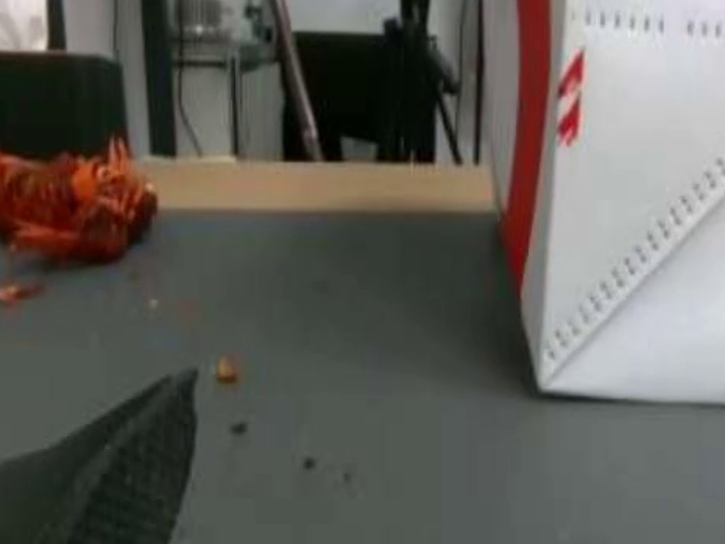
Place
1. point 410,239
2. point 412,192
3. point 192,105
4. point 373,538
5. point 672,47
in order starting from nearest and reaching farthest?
1. point 373,538
2. point 672,47
3. point 410,239
4. point 412,192
5. point 192,105

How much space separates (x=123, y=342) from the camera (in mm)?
316

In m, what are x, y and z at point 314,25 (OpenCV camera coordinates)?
(-0.163, -0.667, 2.855)

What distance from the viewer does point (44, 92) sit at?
690 mm

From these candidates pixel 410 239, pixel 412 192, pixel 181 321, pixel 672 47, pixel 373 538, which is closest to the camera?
pixel 373 538

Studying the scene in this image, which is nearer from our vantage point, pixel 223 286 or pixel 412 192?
pixel 223 286

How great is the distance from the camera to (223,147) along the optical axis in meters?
1.945

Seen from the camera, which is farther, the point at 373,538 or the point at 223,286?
the point at 223,286

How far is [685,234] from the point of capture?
0.231 meters

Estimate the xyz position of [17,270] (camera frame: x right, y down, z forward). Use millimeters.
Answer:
(-175, 1, 409)

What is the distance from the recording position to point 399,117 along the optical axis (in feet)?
7.483

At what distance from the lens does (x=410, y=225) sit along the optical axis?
502 mm

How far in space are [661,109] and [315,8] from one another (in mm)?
2718

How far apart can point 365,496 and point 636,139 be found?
0.389ft

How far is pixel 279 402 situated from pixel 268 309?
9.6 centimetres

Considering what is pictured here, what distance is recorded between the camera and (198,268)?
414 millimetres

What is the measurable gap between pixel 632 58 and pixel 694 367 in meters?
0.077

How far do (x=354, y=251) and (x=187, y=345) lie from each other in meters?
0.152

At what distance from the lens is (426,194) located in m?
0.619

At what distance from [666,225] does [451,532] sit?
4.29 inches

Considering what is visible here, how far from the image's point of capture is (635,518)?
0.593 ft

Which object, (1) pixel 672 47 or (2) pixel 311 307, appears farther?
(2) pixel 311 307

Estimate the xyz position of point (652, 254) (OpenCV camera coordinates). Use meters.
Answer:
(0.093, -0.004, 0.233)
